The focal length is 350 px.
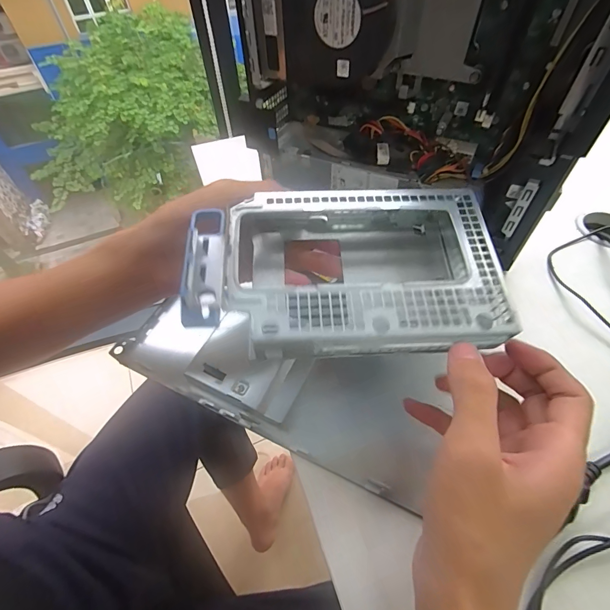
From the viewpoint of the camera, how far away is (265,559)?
83.7 centimetres

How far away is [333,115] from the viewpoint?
42.2cm

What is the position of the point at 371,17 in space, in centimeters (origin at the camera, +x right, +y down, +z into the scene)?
(5.6, -23.9, 29.0)

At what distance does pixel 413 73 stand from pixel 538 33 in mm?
103

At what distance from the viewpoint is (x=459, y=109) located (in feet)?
1.184

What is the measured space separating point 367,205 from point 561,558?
0.261 metres

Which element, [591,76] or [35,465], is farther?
[35,465]

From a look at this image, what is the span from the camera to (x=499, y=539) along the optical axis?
0.147 m

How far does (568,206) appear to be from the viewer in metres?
0.429

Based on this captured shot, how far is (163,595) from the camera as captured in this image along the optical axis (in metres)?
0.416

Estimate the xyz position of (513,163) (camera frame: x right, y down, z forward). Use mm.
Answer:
(194, -132, 323)

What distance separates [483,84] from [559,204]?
0.615 feet

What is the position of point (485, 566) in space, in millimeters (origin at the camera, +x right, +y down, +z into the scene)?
(76, 110, 147)

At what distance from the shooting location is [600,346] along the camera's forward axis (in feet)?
1.056

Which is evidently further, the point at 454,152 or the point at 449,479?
the point at 454,152

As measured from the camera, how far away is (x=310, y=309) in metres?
0.202

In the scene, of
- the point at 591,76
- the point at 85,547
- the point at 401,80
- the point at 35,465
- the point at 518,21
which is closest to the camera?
the point at 591,76

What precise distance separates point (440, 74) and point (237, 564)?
101.0 cm

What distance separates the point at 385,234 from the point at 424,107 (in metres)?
0.201

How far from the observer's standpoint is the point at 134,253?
0.245 metres

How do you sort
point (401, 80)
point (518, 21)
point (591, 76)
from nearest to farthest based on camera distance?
1. point (591, 76)
2. point (518, 21)
3. point (401, 80)

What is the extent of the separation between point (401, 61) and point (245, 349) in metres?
0.315

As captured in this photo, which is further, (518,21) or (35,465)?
(35,465)
